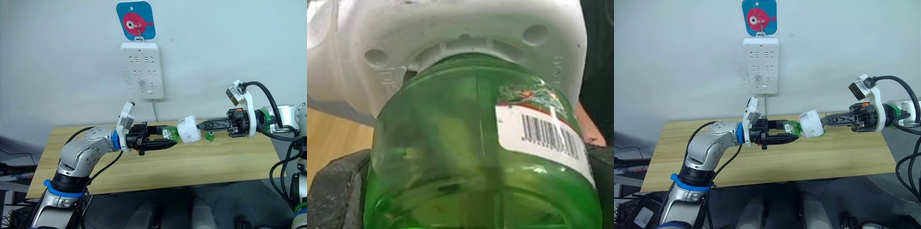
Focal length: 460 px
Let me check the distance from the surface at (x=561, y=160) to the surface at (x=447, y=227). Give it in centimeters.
2.2

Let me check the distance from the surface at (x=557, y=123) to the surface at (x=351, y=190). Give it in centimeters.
3.8

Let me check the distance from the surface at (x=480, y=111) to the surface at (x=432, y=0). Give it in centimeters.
2.8

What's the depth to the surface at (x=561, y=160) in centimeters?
7.6

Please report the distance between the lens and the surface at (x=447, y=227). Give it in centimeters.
8.0

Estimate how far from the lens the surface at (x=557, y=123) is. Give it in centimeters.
8.3

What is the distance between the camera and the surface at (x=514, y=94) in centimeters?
8.4

